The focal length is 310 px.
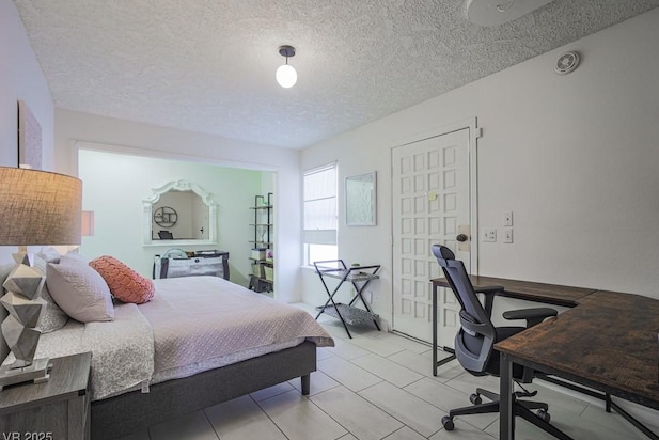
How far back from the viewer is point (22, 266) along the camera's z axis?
3.97 ft

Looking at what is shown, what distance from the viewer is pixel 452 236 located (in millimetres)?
2945

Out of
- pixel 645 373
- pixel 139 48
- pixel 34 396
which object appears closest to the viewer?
pixel 645 373

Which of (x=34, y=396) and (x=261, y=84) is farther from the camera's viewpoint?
(x=261, y=84)

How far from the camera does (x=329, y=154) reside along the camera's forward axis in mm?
4494

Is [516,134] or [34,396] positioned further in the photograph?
[516,134]

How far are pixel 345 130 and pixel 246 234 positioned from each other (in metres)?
3.31

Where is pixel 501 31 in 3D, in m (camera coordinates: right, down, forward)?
(1.15, -1.26, 2.05)

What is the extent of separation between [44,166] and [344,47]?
2.72 m

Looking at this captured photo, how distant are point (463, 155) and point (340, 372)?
2.24 metres

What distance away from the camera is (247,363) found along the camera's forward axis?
1972 millimetres

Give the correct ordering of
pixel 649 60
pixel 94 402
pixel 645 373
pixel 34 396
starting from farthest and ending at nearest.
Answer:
pixel 649 60
pixel 94 402
pixel 34 396
pixel 645 373

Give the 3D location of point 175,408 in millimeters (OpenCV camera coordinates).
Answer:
(-860, 1055, 1723)

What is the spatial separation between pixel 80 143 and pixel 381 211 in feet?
11.3

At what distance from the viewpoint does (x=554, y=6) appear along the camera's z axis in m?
1.81

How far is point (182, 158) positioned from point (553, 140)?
402 centimetres

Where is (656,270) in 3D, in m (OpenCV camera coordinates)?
(1.97, 0.31, 1.82)

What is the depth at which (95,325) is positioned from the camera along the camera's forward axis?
174 cm

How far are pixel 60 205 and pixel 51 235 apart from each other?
0.37 feet

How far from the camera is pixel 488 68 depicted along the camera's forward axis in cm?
255

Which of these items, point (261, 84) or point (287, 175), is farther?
point (287, 175)

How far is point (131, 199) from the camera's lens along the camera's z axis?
17.3ft

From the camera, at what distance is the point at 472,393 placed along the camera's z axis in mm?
2207
